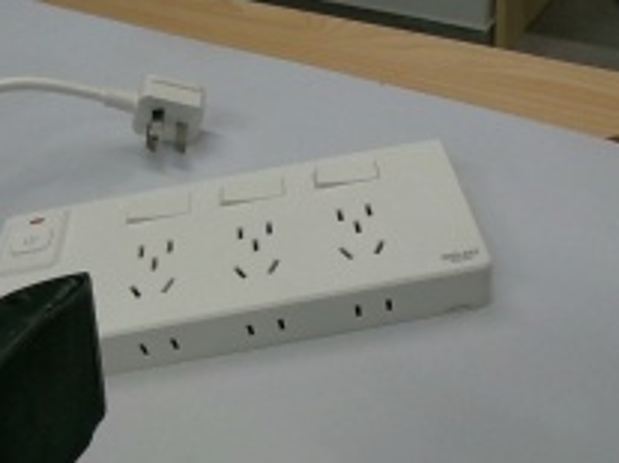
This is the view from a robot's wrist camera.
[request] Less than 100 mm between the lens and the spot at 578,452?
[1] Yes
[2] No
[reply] 2
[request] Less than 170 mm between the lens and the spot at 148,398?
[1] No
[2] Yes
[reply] 1
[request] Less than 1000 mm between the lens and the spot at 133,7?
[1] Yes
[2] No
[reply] 1
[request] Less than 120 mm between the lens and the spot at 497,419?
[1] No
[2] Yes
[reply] 1
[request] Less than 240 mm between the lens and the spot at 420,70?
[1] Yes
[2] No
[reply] 2
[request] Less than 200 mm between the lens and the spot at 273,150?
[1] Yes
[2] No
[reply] 2
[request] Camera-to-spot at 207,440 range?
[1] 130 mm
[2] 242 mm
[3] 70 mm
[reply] 2
